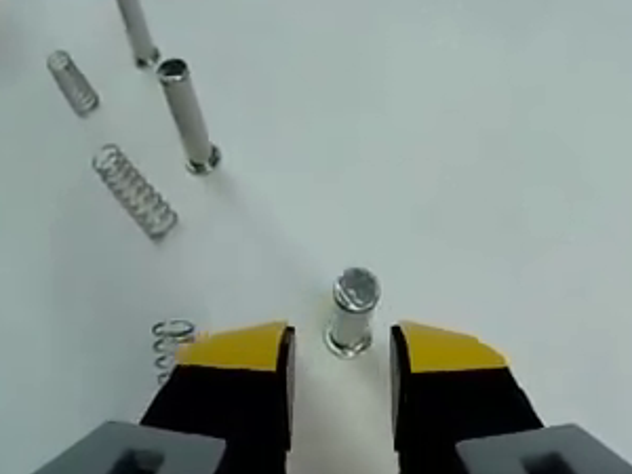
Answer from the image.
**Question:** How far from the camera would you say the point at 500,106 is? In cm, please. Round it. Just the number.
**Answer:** 21

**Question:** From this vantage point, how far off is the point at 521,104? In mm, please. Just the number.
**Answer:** 208

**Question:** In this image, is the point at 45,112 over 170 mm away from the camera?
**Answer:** Yes

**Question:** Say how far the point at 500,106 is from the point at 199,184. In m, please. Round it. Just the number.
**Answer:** 0.15

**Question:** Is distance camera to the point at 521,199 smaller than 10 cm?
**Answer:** No

